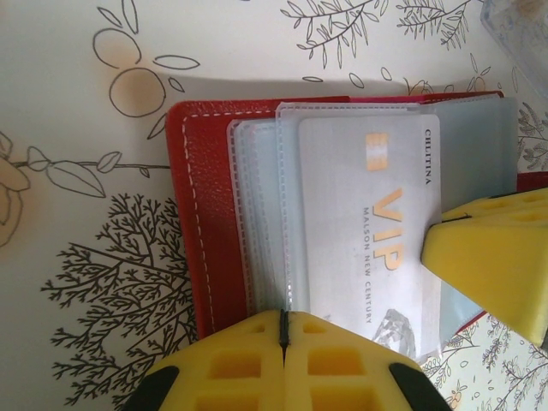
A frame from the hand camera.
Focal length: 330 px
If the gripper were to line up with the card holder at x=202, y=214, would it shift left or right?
Left.

